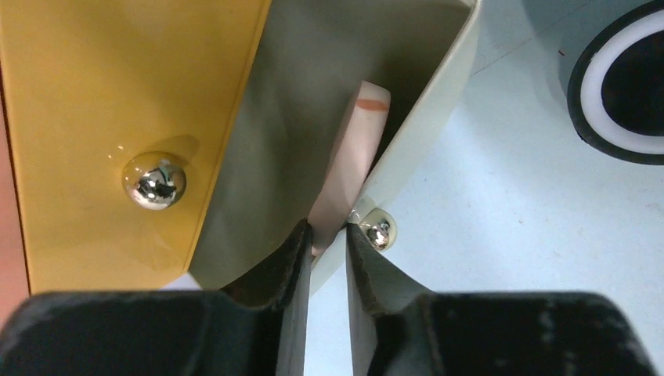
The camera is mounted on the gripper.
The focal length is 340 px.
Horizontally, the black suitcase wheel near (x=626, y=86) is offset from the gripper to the right.
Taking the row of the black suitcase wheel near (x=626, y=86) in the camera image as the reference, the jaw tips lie below it.
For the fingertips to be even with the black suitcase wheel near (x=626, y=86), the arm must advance 2.0 centimeters.
